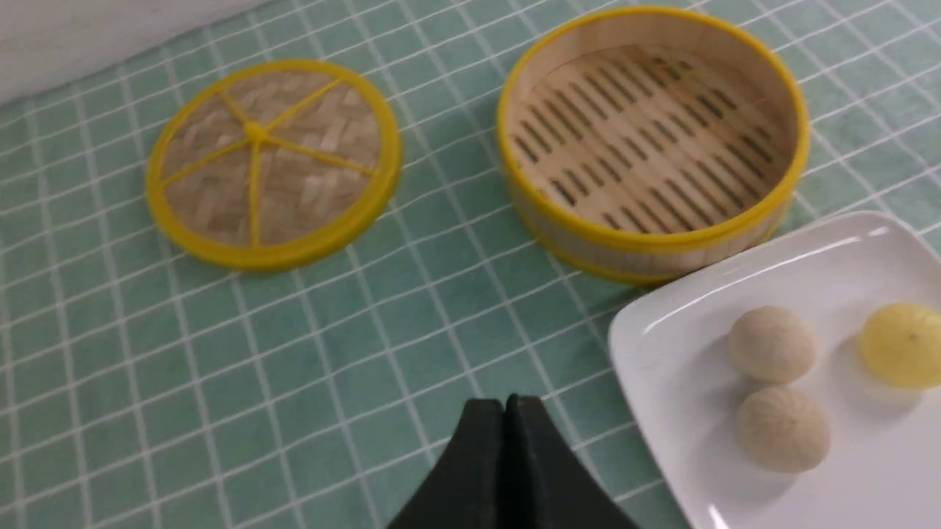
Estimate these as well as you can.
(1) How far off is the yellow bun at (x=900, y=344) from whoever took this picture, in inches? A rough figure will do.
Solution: 16 in.
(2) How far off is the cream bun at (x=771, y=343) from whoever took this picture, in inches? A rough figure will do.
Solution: 16 in.
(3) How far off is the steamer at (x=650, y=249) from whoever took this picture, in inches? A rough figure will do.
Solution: 17 in.
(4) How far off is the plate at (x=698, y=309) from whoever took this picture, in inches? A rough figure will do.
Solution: 18 in.
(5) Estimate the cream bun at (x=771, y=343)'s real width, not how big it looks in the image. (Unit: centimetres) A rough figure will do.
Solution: 5 cm.
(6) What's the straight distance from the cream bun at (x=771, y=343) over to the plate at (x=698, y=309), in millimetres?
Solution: 59 mm.
